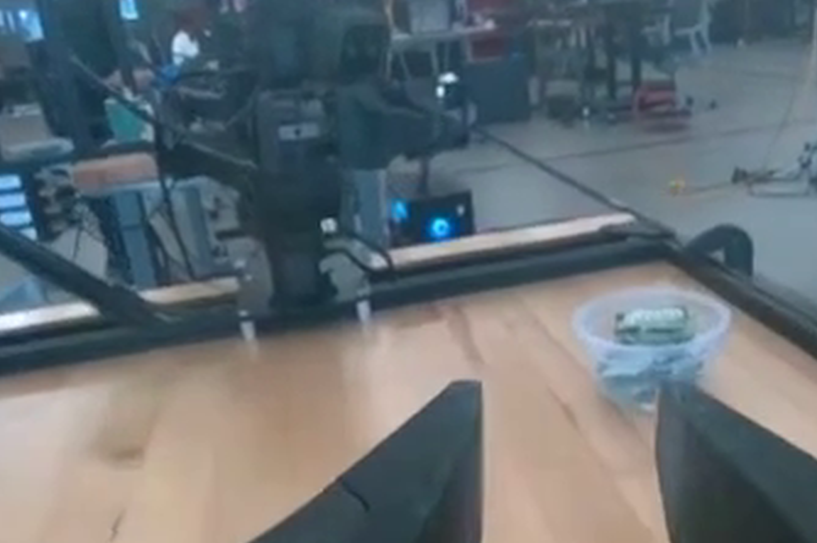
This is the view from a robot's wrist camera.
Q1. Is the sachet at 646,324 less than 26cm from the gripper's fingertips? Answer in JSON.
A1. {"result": false}

